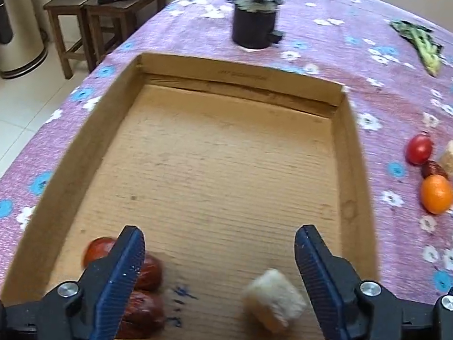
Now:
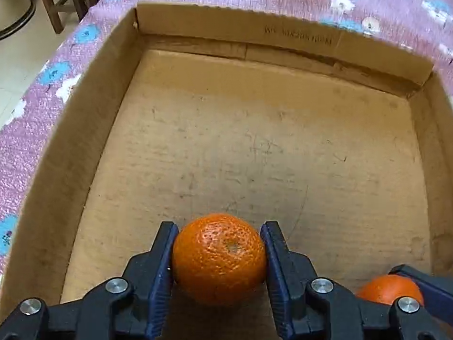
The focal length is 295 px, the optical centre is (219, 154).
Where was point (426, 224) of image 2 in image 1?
[336, 198]
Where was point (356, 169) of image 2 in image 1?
[277, 158]
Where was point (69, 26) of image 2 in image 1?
[78, 73]
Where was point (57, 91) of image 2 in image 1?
[84, 105]
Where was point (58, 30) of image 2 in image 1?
[68, 76]
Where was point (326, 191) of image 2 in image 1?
[253, 169]
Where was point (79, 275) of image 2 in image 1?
[88, 207]
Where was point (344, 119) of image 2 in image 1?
[273, 129]
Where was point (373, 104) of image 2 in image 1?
[299, 120]
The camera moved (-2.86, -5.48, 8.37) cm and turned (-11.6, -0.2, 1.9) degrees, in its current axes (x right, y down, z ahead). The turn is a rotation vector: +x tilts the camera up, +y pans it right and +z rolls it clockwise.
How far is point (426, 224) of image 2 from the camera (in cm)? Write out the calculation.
Same point in image 1: (336, 198)
Lens distortion: too large to triangulate
Depth ~ 14.0 cm
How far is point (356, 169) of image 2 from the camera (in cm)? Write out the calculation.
Same point in image 1: (277, 158)
Lens distortion: too large to triangulate
Depth ~ 15.2 cm
